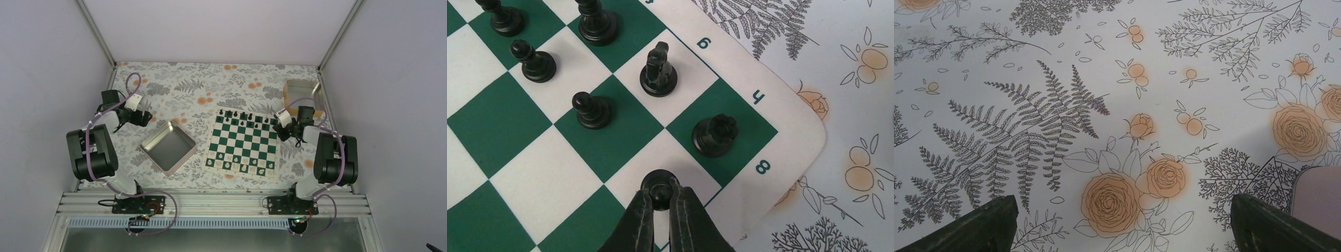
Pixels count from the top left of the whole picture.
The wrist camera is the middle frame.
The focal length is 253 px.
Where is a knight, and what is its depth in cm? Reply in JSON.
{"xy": [658, 72], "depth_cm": 9.6}
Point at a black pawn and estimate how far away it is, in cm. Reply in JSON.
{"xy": [659, 183], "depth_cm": 10.3}
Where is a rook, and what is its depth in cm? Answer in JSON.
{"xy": [713, 136], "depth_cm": 9.1}
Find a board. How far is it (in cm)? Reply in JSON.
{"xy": [504, 117], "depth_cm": 11.9}
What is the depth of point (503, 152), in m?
0.115
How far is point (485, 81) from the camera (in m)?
0.124
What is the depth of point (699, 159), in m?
0.114
